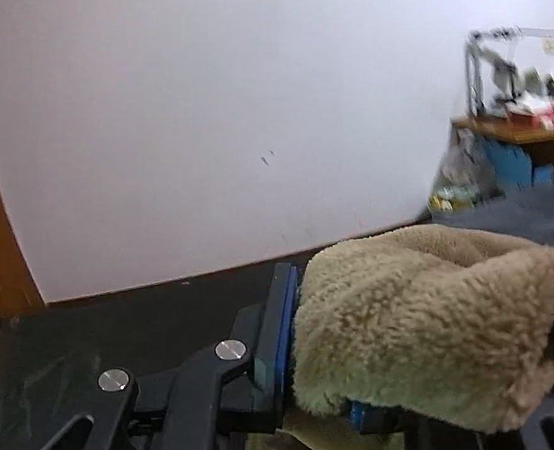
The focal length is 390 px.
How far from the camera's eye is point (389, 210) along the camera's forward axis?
1.722m

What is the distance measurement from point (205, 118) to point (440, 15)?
1.129 metres

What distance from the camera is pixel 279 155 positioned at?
58.90 inches

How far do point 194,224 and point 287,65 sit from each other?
0.716 meters

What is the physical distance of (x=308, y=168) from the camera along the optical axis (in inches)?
60.88

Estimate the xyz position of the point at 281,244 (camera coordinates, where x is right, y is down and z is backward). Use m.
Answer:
(0.019, 0.081, -1.634)

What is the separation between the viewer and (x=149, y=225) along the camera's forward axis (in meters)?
1.451

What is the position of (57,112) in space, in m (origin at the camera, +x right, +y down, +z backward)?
(-0.820, -0.380, -1.200)

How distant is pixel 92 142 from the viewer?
127.8 cm

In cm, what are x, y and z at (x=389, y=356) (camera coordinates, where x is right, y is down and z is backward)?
(1.9, 2.4, -6.3)

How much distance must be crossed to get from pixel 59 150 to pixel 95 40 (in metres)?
0.422

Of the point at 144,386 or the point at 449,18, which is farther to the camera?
the point at 449,18

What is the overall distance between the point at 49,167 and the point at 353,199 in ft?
4.160

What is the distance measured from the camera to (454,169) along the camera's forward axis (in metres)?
1.674

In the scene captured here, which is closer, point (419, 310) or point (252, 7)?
point (419, 310)

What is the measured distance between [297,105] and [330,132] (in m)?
0.182

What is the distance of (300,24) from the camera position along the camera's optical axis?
131.6cm

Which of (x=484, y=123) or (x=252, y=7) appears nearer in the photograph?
(x=252, y=7)

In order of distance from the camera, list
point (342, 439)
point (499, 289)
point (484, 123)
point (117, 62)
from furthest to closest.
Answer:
point (484, 123) > point (117, 62) > point (342, 439) > point (499, 289)

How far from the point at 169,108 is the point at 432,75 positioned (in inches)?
44.80

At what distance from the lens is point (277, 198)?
1.557m

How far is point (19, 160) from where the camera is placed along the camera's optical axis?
122.0 centimetres

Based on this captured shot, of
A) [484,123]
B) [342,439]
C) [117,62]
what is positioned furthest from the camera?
[484,123]
